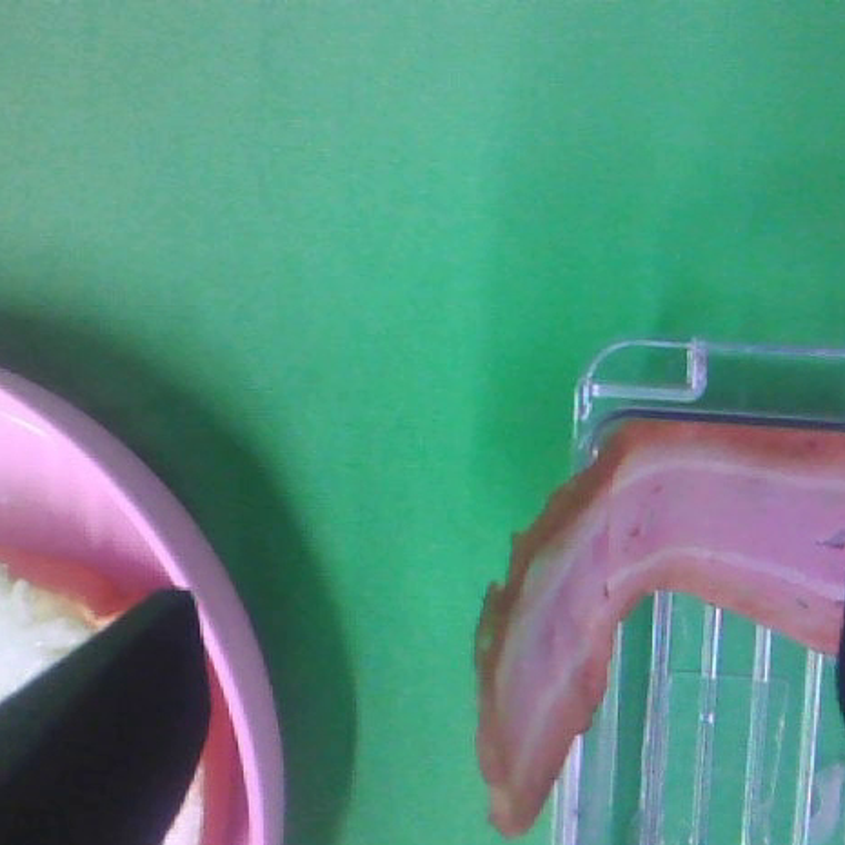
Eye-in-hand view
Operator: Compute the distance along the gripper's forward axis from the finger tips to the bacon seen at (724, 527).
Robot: 6.5 centimeters
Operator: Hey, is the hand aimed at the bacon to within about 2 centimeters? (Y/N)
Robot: N
